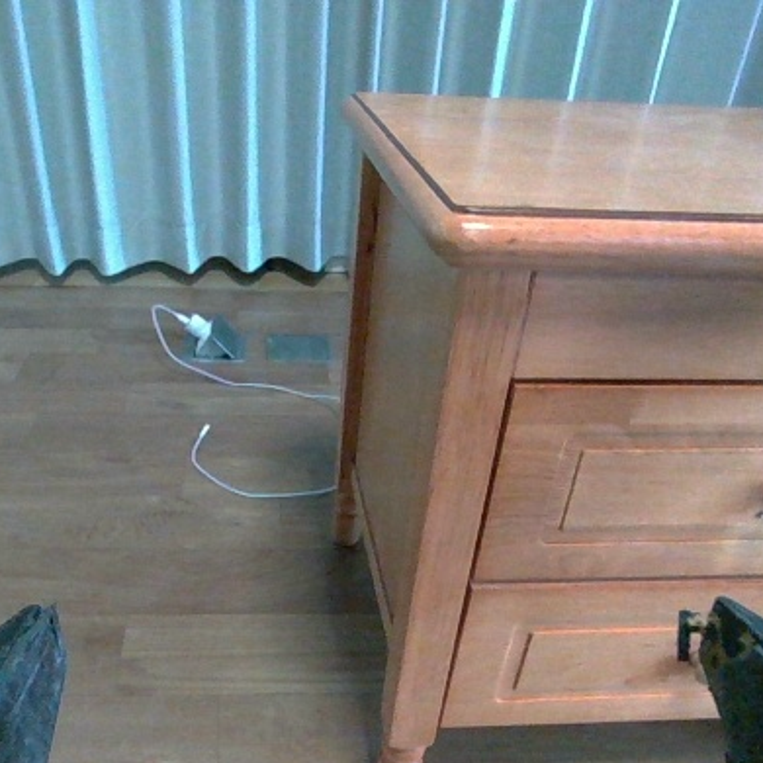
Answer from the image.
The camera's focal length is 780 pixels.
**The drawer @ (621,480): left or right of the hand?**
Right, that's it.

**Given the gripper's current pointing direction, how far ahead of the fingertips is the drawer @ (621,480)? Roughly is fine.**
About 33 centimetres along the axis.

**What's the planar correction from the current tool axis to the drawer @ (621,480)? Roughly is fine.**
Go 19 centimetres to the right and 17 centimetres down.

